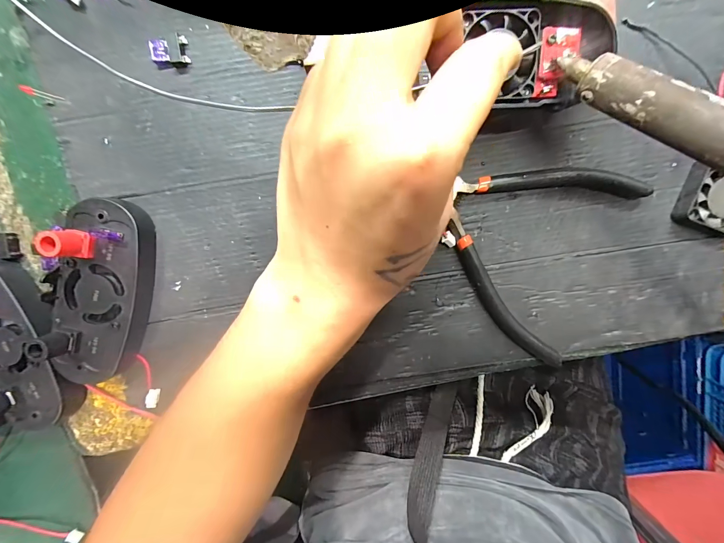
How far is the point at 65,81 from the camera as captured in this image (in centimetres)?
18.4

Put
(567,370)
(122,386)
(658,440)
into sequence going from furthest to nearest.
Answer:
1. (658,440)
2. (567,370)
3. (122,386)

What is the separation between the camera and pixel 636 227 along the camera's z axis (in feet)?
0.674

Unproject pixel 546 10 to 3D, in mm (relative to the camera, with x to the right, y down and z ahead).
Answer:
(92, -131, 157)

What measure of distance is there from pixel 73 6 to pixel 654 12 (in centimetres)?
33.9

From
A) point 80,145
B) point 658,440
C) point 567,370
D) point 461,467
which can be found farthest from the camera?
point 658,440

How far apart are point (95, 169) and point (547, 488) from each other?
1.582 feet

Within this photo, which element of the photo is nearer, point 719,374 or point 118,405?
point 118,405

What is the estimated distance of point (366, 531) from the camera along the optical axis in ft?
0.973

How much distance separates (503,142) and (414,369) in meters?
0.160

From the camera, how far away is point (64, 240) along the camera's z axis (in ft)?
0.569

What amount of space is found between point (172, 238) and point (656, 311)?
32.4cm

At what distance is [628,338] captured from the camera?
212 mm

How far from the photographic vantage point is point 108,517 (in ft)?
0.582

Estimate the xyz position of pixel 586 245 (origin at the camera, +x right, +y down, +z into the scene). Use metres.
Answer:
(0.148, -0.017, 0.206)

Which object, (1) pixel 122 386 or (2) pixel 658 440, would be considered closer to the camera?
(1) pixel 122 386

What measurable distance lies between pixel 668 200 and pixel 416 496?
0.992 feet

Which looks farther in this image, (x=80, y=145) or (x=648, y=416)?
(x=648, y=416)

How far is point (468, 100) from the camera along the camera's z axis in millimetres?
101

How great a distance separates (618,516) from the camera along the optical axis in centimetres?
33.5

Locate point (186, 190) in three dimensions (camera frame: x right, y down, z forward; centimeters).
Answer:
(-11.2, -5.1, 20.0)

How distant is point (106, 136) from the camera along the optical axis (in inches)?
7.63

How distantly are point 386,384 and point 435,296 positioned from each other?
0.237 ft
